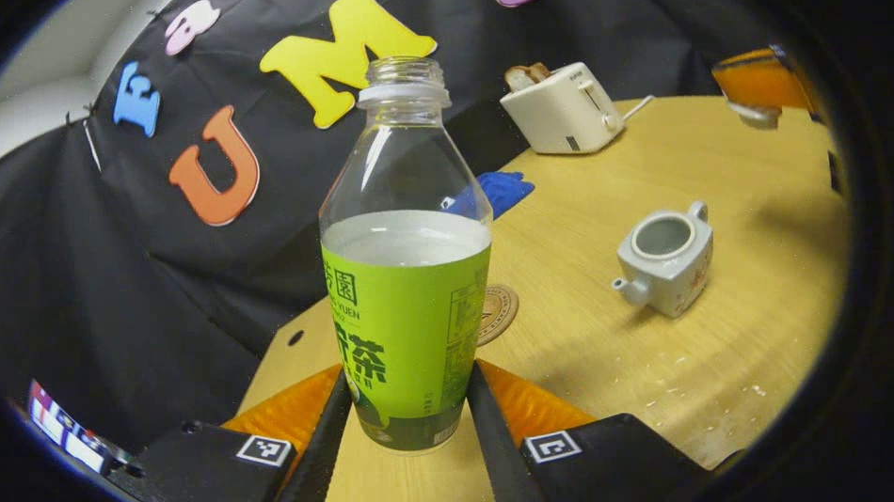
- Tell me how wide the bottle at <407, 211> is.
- approx. 5.3 cm
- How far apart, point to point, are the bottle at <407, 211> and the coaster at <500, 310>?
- approx. 24.1 cm
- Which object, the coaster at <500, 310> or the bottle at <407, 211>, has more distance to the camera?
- the coaster
